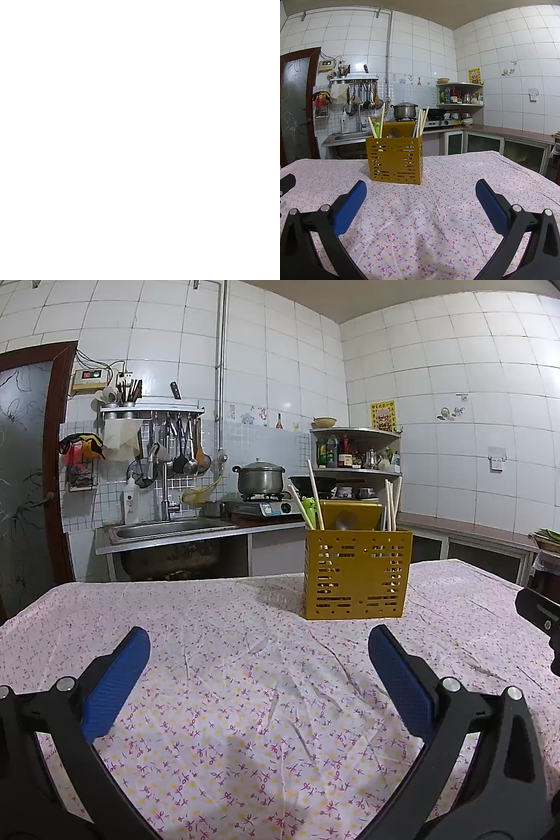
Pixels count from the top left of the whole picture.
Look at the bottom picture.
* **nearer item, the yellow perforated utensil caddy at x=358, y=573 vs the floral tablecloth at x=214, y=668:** the floral tablecloth
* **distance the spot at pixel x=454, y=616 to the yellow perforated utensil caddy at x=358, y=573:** 19 centimetres
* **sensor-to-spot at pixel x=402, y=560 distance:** 35 centimetres
